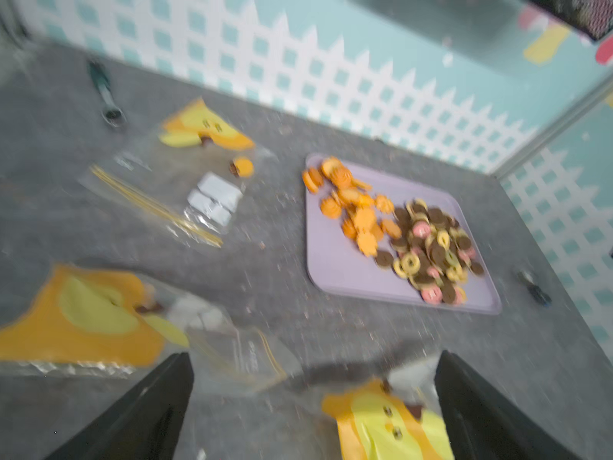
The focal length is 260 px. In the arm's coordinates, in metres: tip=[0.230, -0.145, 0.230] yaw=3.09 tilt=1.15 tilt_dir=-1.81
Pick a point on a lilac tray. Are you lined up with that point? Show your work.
Lilac tray: pixel (343, 272)
Spot straight below the gripper: (227, 407)
Gap right in the image ≈ 0.147 m
Gap up in the image ≈ 0.166 m
Image right, in the arm's axes = (cos(yaw), sin(yaw)) = (cos(3.09), sin(3.09)) = (-0.999, 0.052)
Image up, in the arm's axes = (-sin(yaw), cos(yaw)) = (-0.052, -0.999)
Move = gap right × image right + gap up × image up = 0.147 × (-0.999, 0.052) + 0.166 × (-0.052, -0.999) = (-0.155, -0.158) m
New position = tip + move = (0.230, -0.145) + (-0.155, -0.158) = (0.075, -0.303) m
Distance to move = √((-0.155)² + (-0.158)²) = 0.221 m
Lined up (within 0.02 m)? 0.221 ≥ 0.02, so no
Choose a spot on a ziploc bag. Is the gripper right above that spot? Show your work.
Ziploc bag: pixel (182, 176)
Spot straight below the gripper: (227, 407)
Gap right in the image ≈ -0.114 m
Gap up in the image ≈ 0.271 m
Image right, in the arm's axes = (cos(yaw), sin(yaw)) = (cos(3.09), sin(3.09)) = (-0.999, 0.052)
Image up, in the arm's axes = (-sin(yaw), cos(yaw)) = (-0.052, -0.999)
Move = gap right × image right + gap up × image up = -0.114 × (-0.999, 0.052) + 0.271 × (-0.052, -0.999) = (0.100, -0.277) m
New position = tip + move = (0.230, -0.145) + (0.100, -0.277) = (0.330, -0.422) m
Distance to move = √(0.100² + (-0.277)²) = 0.294 m
Lined up (within 0.02 m)? 0.294 ≥ 0.02, so no
